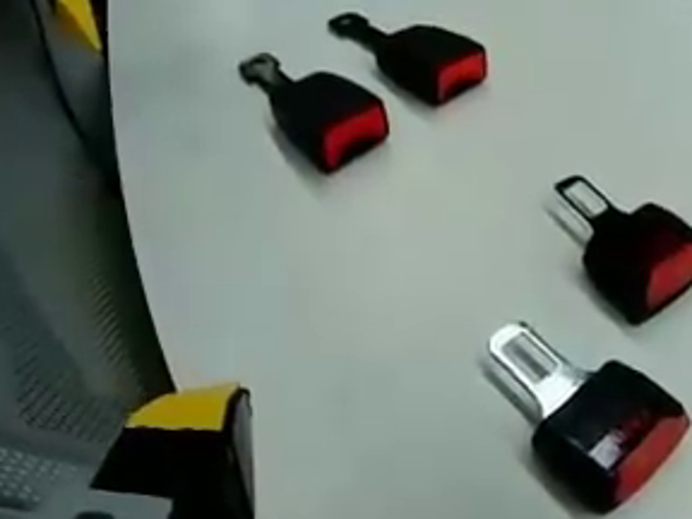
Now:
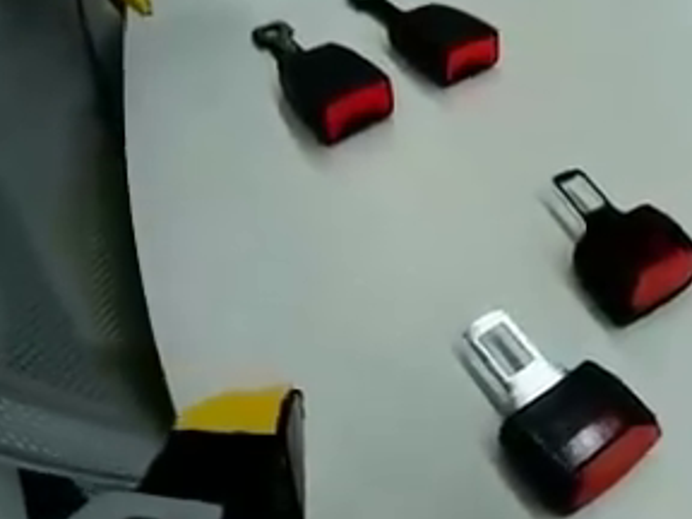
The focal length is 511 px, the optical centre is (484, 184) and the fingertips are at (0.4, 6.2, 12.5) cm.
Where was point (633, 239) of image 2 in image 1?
[640, 238]
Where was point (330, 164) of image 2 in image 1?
[331, 192]
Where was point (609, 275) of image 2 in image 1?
[620, 275]
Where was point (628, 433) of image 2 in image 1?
[659, 427]
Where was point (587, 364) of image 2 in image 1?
[612, 364]
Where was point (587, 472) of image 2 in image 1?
[622, 469]
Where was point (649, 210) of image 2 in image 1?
[653, 208]
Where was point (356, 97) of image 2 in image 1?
[352, 123]
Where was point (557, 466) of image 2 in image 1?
[595, 466]
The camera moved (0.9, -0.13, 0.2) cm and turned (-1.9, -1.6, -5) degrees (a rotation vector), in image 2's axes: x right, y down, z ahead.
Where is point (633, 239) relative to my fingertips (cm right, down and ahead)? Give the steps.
Same point in image 1: (640, 238)
Lens distortion: small
Corrected for the turn = (640, 238) rotated by (1.9, 1.6, 5) degrees = (651, 235)
Parallax in x = 651 - 633 = 18 px
Pixels from centre = 651 - 484 = 167 px
Depth = (focal length · move right - pixels from centre · move ahead) / parallax = (511 · 0.9 - 167 · 0.2) / 18 = (459.9 - 33.4) / 18 = 426.5 / 18 = 23.7 cm
Right of the camera ≈ 7.1 cm
Down from the camera ≈ 2.6 cm
From the fingertips = (right, down, depth) - fingertips = (7.1, 2.6, 23.7) - (0.4, 6.2, 12.5) = (6.7, -3.6, 11.2) cm
Would the fingertips close on that exact spot? no
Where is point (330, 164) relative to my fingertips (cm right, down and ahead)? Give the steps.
Same point in image 1: (331, 192)
Lens distortion: small
Corrected for the turn = (331, 192) rotated by (1.9, 1.6, 5) degrees = (347, 162)
Parallax in x = 347 - 330 = 17 px
Pixels from centre = 347 - 484 = -137 px
Depth = (focal length · move right - pixels from centre · move ahead) / parallax = (511 · 0.9 - (-137) · 0.2) / 17 = (459.9 - (-27.4)) / 17 = 487.3 / 17 = 28.7 cm
Right of the camera ≈ -8.9 cm
Down from the camera ≈ -1.1 cm
From the fingertips = (right, down, depth) - fingertips = (-8.9, -1.1, 28.7) - (0.4, 6.2, 12.5) = (-9.3, -7.3, 16.2) cm
Would the fingertips close on that exact spot? no
